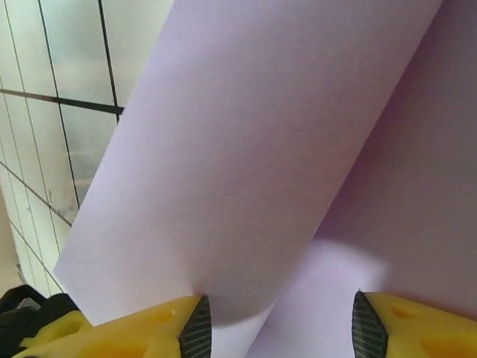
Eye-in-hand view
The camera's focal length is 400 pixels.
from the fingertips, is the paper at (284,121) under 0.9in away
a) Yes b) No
b)

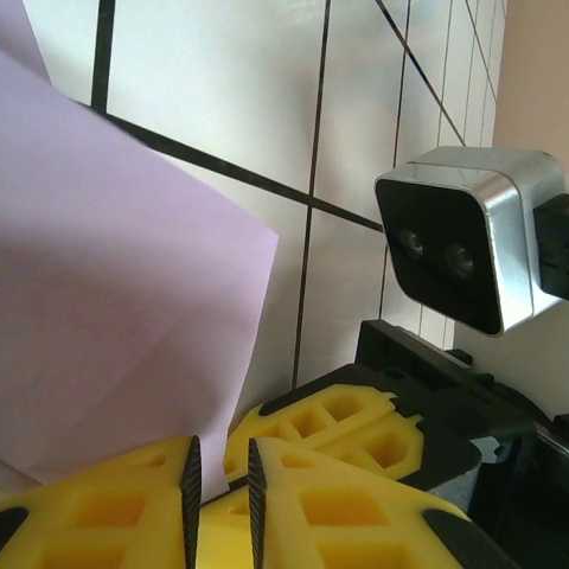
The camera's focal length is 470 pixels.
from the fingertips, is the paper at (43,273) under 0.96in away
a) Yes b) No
b)

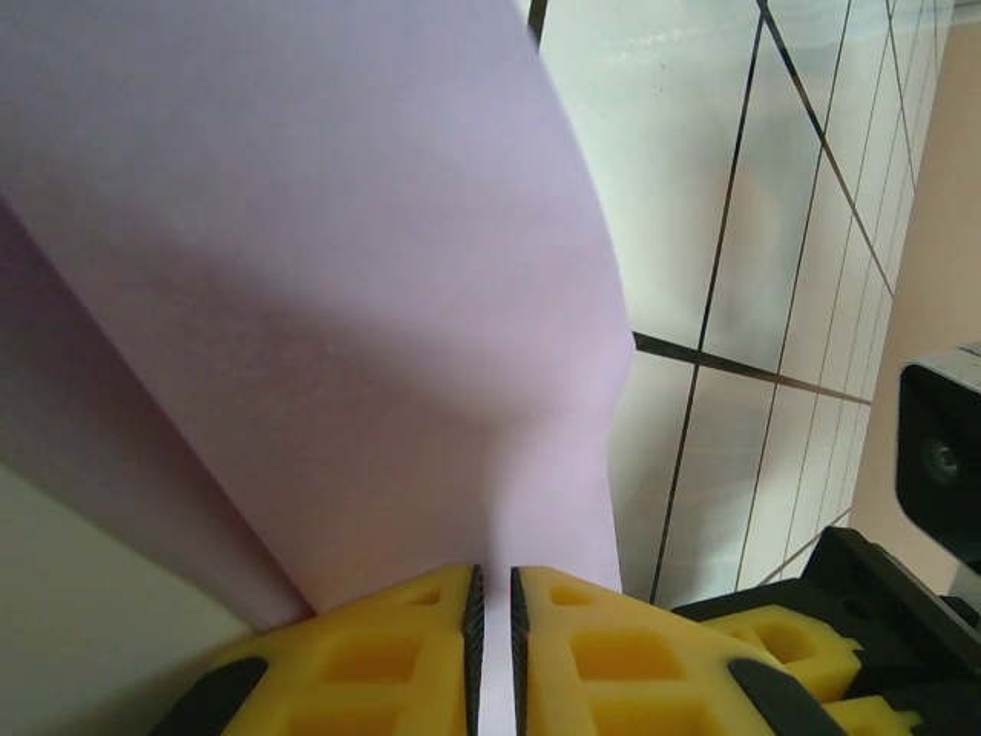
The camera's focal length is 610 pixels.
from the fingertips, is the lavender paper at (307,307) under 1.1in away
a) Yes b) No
b)

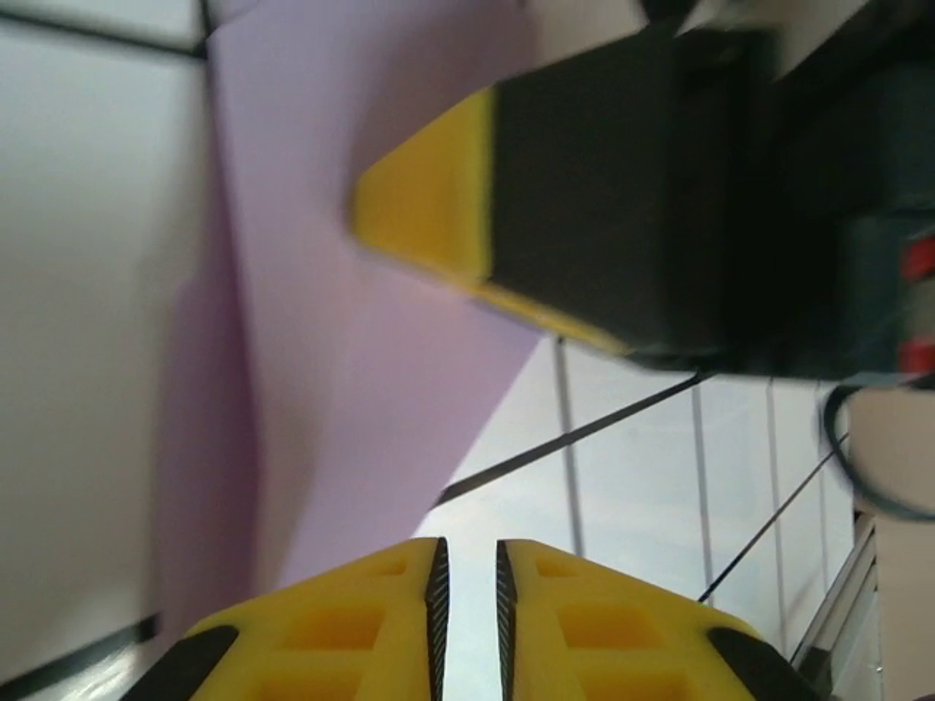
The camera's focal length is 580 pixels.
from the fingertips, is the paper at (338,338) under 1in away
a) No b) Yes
a)

